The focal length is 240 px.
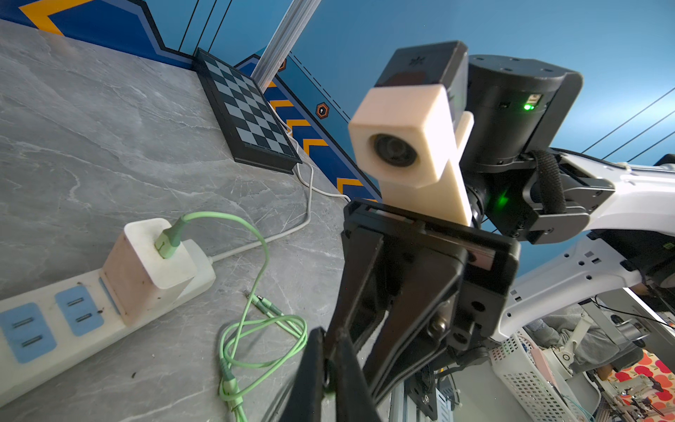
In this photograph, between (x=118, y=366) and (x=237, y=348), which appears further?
(x=237, y=348)

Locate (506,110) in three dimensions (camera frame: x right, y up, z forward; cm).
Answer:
(10.7, 5.5, 14.4)

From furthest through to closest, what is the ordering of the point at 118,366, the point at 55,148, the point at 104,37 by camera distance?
the point at 104,37, the point at 55,148, the point at 118,366

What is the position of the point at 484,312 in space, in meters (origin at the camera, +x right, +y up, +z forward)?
(0.086, -0.055, 0.131)

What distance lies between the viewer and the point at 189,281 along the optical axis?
0.178 metres

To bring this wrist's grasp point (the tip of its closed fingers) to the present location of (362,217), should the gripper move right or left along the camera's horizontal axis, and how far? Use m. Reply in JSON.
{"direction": "right", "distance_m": 0.020}

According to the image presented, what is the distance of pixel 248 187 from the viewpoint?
0.426 meters

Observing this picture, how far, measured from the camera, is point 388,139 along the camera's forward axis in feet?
0.294

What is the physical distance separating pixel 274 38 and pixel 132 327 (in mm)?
752

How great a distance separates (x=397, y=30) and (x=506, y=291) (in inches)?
27.73

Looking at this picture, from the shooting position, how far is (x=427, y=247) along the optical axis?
0.125m

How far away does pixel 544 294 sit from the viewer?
34.6cm

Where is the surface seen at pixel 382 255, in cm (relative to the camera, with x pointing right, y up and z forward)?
(3.1, -2.7, 14.1)

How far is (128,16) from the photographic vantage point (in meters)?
0.411

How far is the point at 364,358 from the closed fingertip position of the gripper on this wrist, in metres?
0.329

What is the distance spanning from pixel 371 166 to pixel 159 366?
0.782 feet

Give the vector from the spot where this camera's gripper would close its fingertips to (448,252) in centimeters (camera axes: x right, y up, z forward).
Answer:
(6.0, 2.9, 2.6)

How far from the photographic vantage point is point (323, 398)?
62 mm

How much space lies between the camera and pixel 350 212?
0.164 metres

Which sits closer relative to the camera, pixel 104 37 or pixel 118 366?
pixel 118 366

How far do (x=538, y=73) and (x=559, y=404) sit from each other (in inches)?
35.01

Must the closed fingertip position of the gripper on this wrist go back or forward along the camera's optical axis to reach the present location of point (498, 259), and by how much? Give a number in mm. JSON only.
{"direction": "forward", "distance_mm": 25}

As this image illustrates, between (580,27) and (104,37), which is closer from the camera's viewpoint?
(104,37)

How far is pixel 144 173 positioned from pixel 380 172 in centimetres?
32.6

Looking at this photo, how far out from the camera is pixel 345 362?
74 mm

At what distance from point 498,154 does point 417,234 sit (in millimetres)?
84

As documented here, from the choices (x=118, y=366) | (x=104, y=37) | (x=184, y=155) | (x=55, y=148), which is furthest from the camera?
(x=104, y=37)
